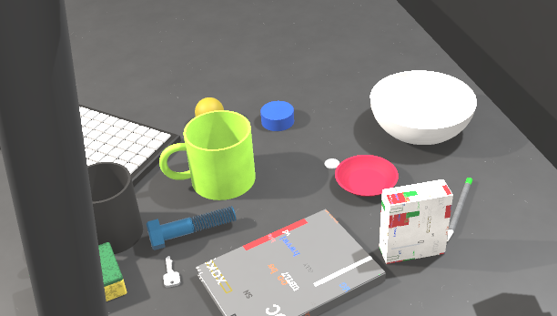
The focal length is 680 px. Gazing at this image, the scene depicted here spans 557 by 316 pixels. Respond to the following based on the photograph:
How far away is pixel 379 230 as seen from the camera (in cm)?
82.7

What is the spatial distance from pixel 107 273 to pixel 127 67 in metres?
0.49

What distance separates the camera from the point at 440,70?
109.3 cm

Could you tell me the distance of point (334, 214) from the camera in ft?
2.80

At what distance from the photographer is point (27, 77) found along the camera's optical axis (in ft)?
1.12

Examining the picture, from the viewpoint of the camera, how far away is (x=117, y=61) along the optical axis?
117.1 cm

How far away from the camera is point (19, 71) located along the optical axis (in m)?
0.34

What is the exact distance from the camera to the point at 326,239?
80.0 cm

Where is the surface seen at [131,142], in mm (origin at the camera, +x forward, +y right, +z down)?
(960, -208, -22)

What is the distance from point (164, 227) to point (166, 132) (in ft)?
0.68

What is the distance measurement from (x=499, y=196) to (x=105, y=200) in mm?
480

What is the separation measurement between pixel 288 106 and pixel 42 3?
69.0 centimetres

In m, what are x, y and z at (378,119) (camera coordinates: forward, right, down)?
(0.931, 0.135, -0.052)

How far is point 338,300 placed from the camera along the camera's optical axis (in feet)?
2.43

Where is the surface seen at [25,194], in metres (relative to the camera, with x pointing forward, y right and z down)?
(0.386, -0.144, 0.021)

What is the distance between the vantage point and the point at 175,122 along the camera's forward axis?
3.352ft

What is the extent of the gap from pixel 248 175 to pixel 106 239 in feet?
0.65
